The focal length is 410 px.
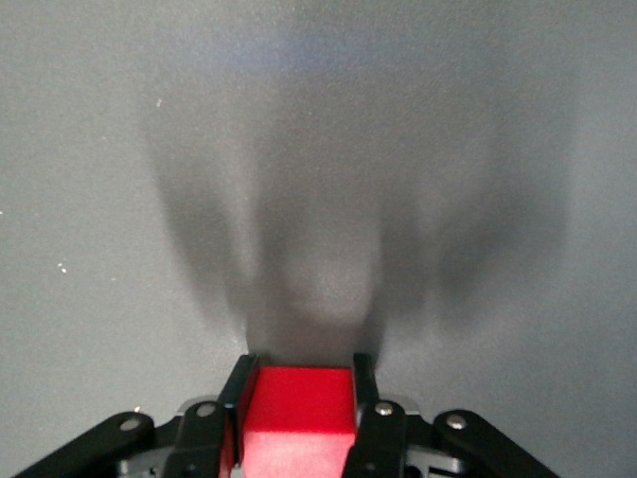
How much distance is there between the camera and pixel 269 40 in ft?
0.41

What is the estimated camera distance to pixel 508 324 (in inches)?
5.85

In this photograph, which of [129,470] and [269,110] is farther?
[269,110]

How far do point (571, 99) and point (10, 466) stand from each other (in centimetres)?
26.3

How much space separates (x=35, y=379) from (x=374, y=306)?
139 millimetres

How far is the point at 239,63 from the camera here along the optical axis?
127 mm

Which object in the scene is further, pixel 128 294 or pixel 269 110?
pixel 128 294

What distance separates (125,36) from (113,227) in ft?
0.20

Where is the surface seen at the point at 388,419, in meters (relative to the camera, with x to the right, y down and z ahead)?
(0.019, 0.049, 0.111)

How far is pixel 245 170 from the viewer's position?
0.14 m

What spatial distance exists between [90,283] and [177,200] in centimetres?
4.8

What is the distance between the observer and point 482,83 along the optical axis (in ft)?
0.41

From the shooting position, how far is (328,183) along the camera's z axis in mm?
137

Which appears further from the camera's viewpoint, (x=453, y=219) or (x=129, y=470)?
(x=453, y=219)

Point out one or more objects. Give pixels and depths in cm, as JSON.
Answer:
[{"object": "red cube", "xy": [296, 422], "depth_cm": 11.9}]

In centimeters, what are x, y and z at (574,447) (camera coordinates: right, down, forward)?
(10.3, 8.4, 16.2)

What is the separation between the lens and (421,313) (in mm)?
149

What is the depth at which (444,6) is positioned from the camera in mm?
119
